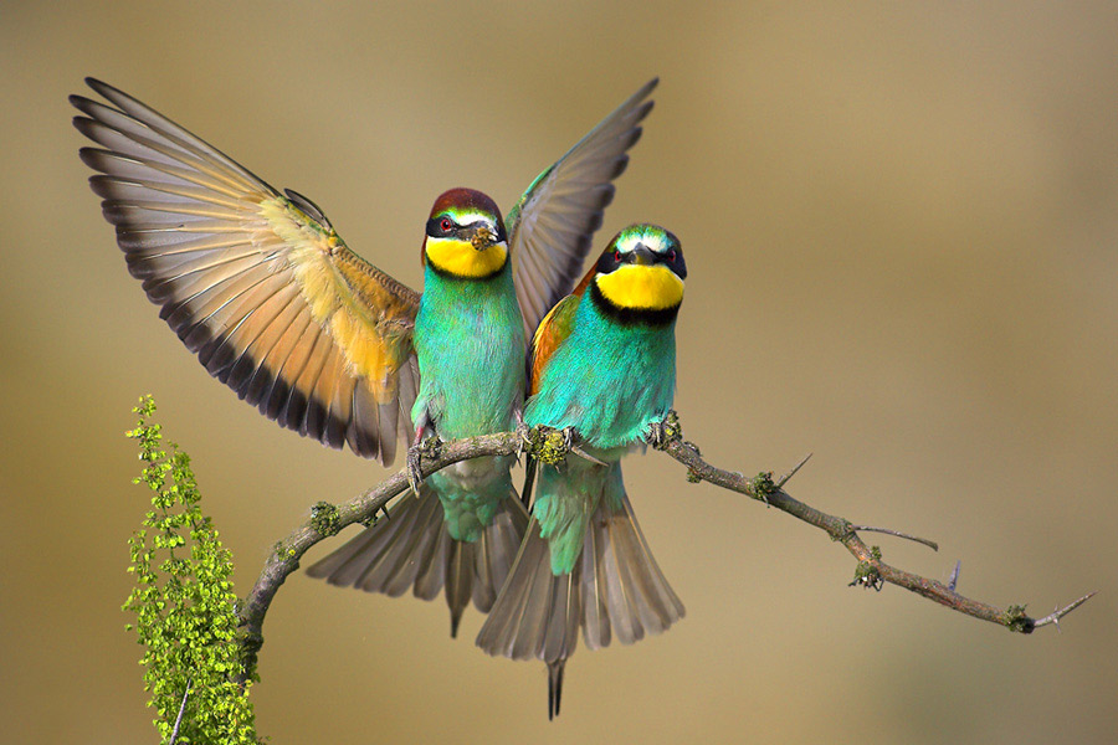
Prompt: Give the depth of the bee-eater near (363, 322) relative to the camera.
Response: 71.2 centimeters

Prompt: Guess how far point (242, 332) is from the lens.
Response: 69.3 centimeters

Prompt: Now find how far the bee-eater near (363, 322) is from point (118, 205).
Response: 11.9 centimeters

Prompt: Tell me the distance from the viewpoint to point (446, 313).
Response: 69.7 centimeters

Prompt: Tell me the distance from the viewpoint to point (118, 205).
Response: 67.2 centimeters

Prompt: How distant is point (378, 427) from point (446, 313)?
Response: 6.8 centimeters

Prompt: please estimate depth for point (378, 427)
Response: 72.5 centimeters

